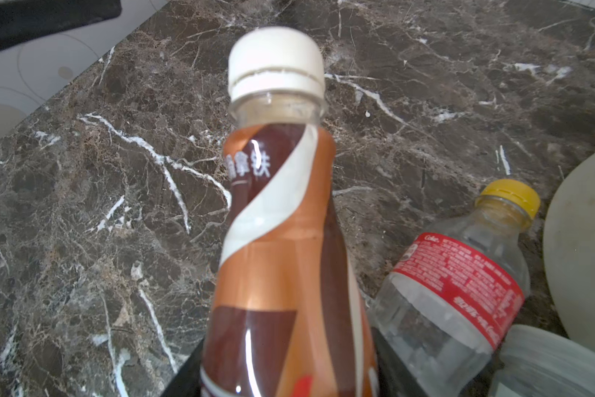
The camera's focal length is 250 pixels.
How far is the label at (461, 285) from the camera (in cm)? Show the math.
Actual span ~ 3.1 cm
Opposite edges: (448, 303), (485, 256)
Apparent span = sqrt((485 - 448)**2 + (303 - 256)**2) = 60 px
Distance = focal length * actual span / apparent span = 250 * 3.1 / 60 = 12.9 cm
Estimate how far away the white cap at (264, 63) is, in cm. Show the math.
Actual span ~ 2.9 cm
Opposite edges: (228, 64), (322, 62)
Apparent span = sqrt((322 - 228)**2 + (64 - 62)**2) = 94 px
Distance = focal length * actual span / apparent span = 250 * 2.9 / 94 = 7.7 cm
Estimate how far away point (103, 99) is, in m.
0.322
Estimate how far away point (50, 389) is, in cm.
20.1
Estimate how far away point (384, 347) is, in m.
0.080
